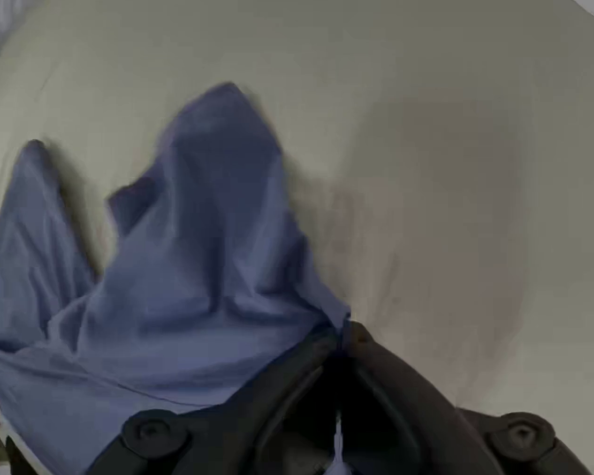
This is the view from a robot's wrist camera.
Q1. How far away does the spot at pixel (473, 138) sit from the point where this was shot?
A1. about 13.5 cm

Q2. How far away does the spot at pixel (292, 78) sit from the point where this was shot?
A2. about 15.1 cm

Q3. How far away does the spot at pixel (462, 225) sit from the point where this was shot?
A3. about 12.9 cm

